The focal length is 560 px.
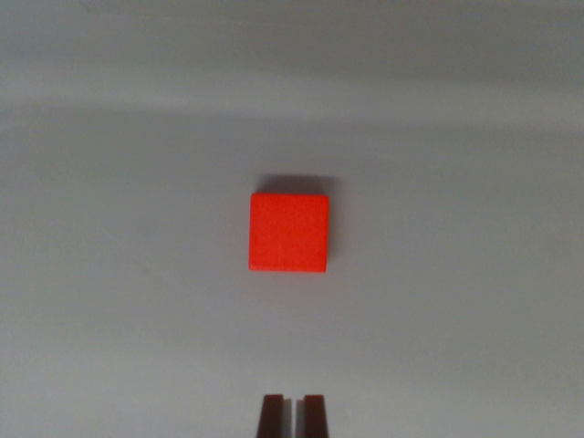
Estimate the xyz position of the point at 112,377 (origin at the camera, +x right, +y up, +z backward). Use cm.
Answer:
(-11.1, -9.2, -34.1)

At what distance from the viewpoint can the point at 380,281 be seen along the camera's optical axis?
1.111 ft

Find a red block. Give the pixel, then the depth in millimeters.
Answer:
(288, 232), 316 millimeters

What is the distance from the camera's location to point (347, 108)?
1.088 feet

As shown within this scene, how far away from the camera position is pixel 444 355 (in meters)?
0.340

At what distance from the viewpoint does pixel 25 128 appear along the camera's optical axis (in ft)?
1.089

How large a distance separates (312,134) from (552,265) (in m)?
0.164

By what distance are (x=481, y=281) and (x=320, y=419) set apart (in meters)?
0.233

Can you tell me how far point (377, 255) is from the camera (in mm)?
338

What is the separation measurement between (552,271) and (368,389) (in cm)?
13.1

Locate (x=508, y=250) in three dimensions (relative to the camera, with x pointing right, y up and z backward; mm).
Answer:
(128, -15, -337)

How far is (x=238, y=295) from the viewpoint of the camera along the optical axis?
0.339 m

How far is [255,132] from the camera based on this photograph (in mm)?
333

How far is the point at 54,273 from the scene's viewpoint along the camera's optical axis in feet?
1.109

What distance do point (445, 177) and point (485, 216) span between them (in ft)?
0.111
